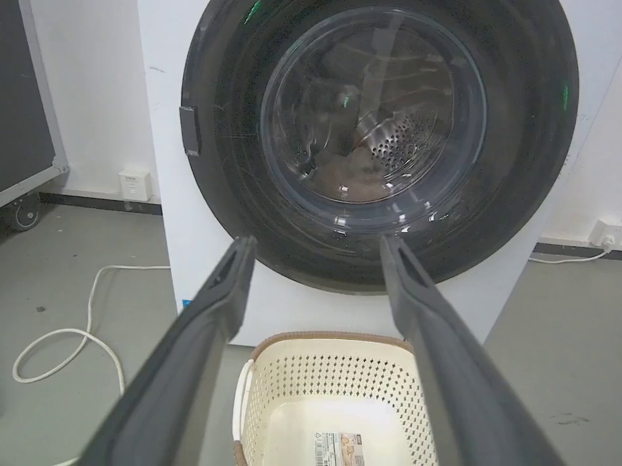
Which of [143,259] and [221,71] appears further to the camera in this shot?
[143,259]

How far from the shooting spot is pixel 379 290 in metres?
0.52

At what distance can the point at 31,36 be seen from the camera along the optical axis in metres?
0.89

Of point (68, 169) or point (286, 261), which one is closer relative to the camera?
point (286, 261)

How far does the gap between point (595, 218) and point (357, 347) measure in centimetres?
109.8

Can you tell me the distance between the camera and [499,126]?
39.7cm

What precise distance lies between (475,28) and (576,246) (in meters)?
1.13

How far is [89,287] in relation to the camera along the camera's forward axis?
0.84 meters

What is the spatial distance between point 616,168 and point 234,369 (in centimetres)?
130.9

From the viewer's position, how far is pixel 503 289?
554mm

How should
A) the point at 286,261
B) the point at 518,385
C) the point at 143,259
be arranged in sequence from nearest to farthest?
the point at 286,261 → the point at 518,385 → the point at 143,259

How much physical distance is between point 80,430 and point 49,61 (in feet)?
3.42

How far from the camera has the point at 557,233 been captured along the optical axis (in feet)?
3.61

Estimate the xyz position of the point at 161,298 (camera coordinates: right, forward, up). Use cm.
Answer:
(-38.0, 81.7, -16.6)

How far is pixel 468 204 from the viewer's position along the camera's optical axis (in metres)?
0.45

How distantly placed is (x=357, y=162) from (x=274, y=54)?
0.20 m

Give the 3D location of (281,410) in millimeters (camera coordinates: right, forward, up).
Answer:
(-53, 584, -326)

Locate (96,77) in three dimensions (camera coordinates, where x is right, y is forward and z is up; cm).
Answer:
(-66.3, 96.2, 48.2)

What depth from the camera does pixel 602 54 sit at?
1.185 feet

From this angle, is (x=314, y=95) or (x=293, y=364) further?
(x=293, y=364)

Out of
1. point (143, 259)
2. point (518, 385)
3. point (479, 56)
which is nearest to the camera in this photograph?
point (479, 56)

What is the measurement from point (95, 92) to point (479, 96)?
1.11m

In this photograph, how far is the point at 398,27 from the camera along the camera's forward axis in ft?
1.24
